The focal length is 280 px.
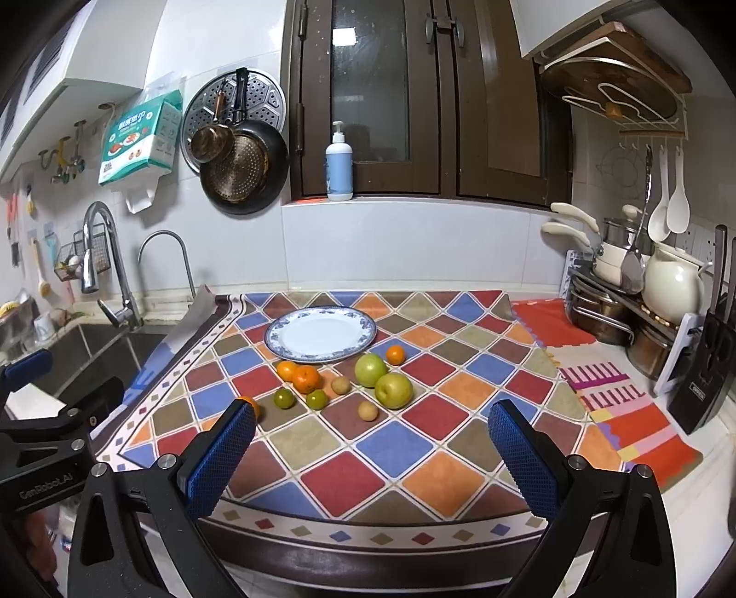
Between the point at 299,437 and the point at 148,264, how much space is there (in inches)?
28.45

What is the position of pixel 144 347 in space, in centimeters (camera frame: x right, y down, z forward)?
(-56.9, 7.8, 53.8)

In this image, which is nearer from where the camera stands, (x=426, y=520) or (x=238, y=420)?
(x=238, y=420)

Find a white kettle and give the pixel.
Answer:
(673, 281)

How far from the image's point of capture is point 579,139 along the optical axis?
19.93 inches

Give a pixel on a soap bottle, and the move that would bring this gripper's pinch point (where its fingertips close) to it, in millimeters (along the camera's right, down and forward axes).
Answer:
(338, 163), offset (-75, -368, 419)

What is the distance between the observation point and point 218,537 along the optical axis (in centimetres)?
18.1

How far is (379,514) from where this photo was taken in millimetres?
228

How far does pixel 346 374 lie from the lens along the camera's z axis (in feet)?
1.449

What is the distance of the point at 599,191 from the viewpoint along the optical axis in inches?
20.51

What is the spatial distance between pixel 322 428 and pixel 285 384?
11.2 centimetres

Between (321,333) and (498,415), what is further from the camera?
(321,333)

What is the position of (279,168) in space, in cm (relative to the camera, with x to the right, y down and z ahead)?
(-19.9, -31.7, 52.5)

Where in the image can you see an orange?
(257,411)

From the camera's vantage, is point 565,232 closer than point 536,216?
Yes

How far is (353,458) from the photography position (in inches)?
11.64

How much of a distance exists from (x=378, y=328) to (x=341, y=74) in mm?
632

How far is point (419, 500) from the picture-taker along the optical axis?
0.794 ft

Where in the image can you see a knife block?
(708, 358)

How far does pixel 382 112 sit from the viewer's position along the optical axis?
0.559 m

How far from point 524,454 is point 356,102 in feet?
2.433
